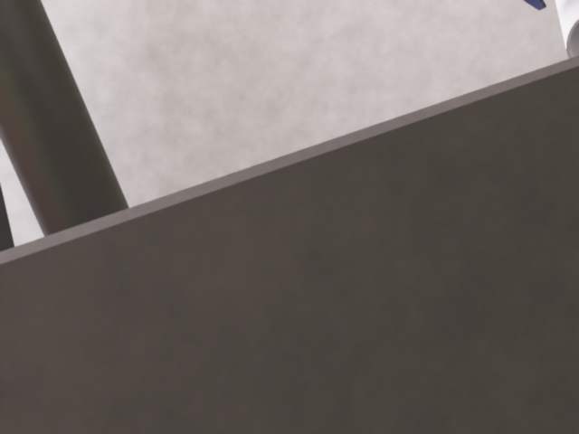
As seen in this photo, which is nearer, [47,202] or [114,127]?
[47,202]

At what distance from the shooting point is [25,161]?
1.412m

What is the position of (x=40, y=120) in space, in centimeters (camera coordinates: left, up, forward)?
(19.1, 7.4, 139.4)

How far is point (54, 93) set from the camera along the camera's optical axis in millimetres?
1395

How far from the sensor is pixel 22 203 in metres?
4.061

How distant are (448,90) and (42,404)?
350.2 centimetres

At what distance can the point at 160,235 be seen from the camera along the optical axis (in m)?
0.924

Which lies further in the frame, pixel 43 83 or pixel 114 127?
pixel 114 127

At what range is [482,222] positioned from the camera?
1042 mm

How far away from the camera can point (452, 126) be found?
1.020 m

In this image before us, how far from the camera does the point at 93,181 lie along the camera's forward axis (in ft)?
4.672

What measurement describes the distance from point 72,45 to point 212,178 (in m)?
0.453

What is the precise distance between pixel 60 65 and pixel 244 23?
2760 millimetres

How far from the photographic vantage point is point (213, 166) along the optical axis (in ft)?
13.747

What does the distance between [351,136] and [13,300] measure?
0.727 ft

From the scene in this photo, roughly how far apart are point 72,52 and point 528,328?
304.6 centimetres

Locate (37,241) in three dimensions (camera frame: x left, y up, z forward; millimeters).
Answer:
(125, -12, 903)

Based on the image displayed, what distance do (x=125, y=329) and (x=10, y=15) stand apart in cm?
50.9

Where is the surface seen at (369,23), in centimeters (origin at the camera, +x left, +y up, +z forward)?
(-18.7, 45.3, 424.0)

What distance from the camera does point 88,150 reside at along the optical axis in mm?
1420
